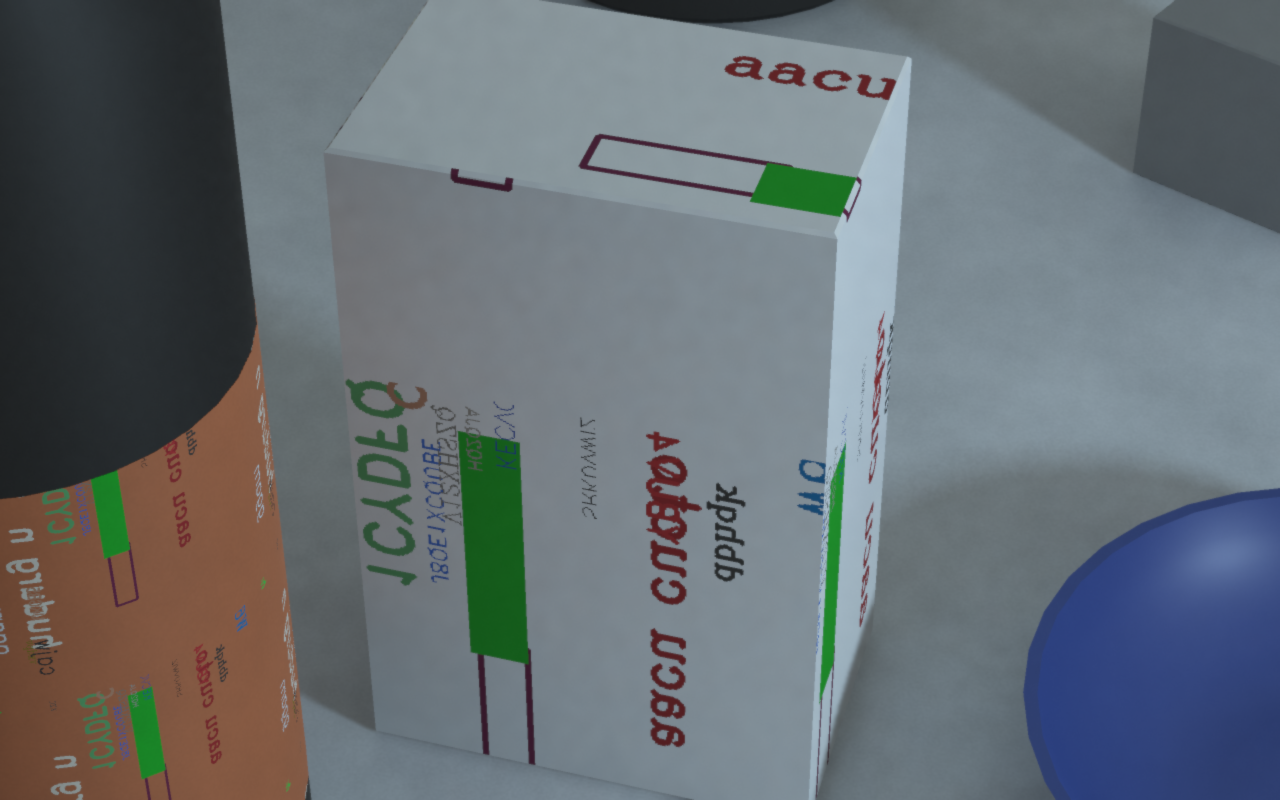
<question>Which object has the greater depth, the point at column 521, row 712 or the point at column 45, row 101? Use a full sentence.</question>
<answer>Of the point at column 521, row 712 and the point at column 45, row 101, the one farther from the camera is the point at column 521, row 712.</answer>
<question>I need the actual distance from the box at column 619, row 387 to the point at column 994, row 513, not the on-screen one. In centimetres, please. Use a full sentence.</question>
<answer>From the box at column 619, row 387 to the point at column 994, row 513 it is 17.1cm.</answer>
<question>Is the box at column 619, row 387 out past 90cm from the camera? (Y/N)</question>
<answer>N.</answer>
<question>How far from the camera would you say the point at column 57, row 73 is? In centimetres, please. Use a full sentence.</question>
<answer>The camera sees the point at column 57, row 73 at a depth of 40.9cm.</answer>
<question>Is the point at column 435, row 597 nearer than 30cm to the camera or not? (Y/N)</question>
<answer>N.</answer>
